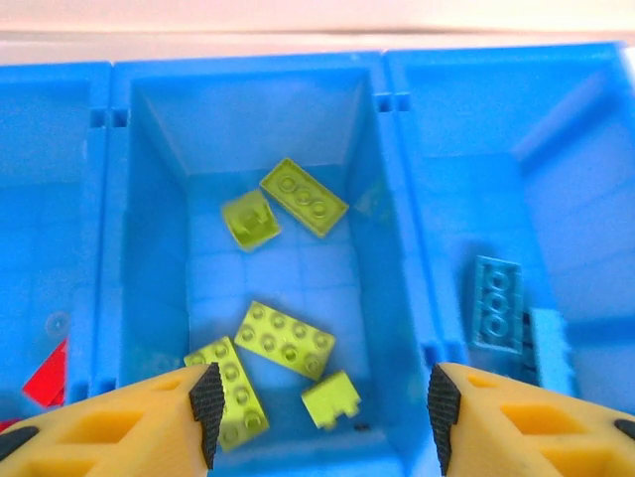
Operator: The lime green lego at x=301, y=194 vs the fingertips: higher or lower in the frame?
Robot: higher
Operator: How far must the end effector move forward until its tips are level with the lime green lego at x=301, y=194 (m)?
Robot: 0.22
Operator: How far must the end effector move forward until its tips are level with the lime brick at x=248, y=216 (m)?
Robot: 0.20
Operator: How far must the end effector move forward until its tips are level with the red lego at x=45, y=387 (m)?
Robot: 0.10
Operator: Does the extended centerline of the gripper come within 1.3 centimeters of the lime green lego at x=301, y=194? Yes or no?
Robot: no
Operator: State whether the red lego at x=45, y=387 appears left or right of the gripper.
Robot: left
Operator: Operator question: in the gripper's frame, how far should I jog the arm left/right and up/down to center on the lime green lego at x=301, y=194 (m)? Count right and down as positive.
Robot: (-0.02, 0.03)
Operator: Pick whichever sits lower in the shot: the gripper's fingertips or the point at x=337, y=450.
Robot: the point at x=337, y=450
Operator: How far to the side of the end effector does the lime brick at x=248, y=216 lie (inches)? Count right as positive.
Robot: -2
